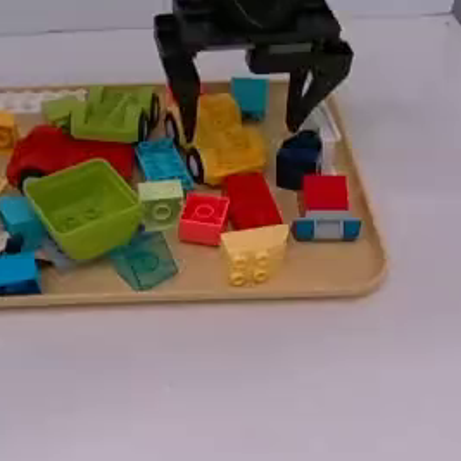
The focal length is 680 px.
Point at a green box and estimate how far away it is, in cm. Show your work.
Position in the image: (85, 202)
Opposite edges: (49, 230), (125, 182)
Size in the image = sqrt((125 - 49)**2 + (230 - 182)**2) = 90 px
Actual size ~ 6.4 cm
Distance from the camera = focal length * actual size / size in the image = 680 * 6.4 / 90 = 48.4 cm
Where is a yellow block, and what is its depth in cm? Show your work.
Position in the image: (252, 252)
Opposite edges: (226, 260), (286, 251)
Size in the image = sqrt((286 - 226)**2 + (260 - 251)**2) = 61 px
Actual size ~ 4.3 cm
Distance from the camera = focal length * actual size / size in the image = 680 * 4.3 / 61 = 47.9 cm
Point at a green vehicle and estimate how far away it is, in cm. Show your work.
Position in the image: (114, 114)
Opposite edges: (43, 111), (159, 115)
Size in the image = sqrt((159 - 43)**2 + (115 - 111)**2) = 116 px
Actual size ~ 9.6 cm
Distance from the camera = focal length * actual size / size in the image = 680 * 9.6 / 116 = 56.3 cm
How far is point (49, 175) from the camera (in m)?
0.48
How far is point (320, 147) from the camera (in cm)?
51.9
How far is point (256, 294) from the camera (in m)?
0.46
